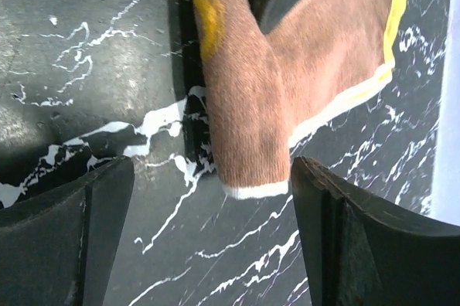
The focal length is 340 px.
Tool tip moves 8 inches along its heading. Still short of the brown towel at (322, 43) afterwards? No.
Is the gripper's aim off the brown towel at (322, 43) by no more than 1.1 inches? No.
